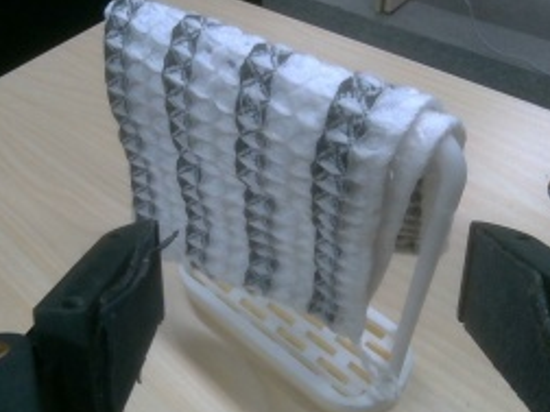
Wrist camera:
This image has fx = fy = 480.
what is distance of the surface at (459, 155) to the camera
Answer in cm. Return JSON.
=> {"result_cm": 13.8}
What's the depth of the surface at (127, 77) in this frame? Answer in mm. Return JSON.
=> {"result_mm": 194}
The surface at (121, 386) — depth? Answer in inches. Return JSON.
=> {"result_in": 2.8}
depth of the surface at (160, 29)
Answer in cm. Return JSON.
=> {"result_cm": 17.6}
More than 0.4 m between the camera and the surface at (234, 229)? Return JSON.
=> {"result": false}
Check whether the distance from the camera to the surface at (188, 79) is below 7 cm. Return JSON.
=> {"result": false}
